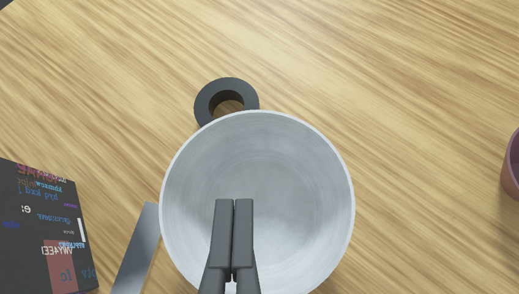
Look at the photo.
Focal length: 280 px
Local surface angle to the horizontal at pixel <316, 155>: 76°
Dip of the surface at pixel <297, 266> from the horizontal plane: 72°
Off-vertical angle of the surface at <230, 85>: 90°
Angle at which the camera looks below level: 70°
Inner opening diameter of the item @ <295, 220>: 0.117 metres
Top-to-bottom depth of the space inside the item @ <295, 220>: 0.060 metres
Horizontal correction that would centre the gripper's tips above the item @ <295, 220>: 0.013 metres
